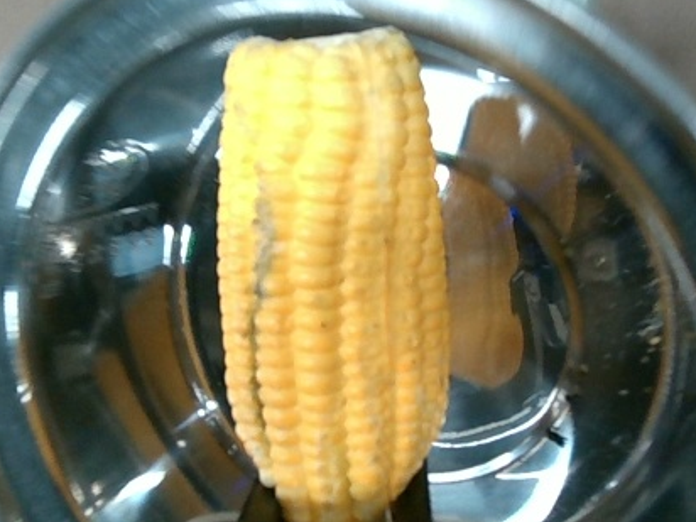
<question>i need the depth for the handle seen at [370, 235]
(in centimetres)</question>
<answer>Not in view.</answer>
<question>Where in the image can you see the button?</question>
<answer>Button not visible.</answer>
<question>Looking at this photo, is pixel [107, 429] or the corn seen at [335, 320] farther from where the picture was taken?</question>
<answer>Pixel [107, 429].</answer>
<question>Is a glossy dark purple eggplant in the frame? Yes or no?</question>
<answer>No.</answer>
